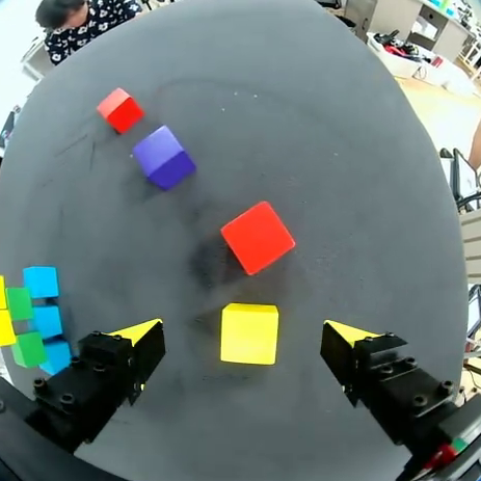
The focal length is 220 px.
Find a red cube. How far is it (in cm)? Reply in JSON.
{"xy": [258, 238], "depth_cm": 11.3}
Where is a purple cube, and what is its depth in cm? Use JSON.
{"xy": [164, 157], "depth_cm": 12.6}
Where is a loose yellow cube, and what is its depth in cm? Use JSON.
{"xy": [251, 320], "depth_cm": 10.9}
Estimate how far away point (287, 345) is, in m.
0.134
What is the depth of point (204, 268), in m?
0.146
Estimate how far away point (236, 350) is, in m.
0.108
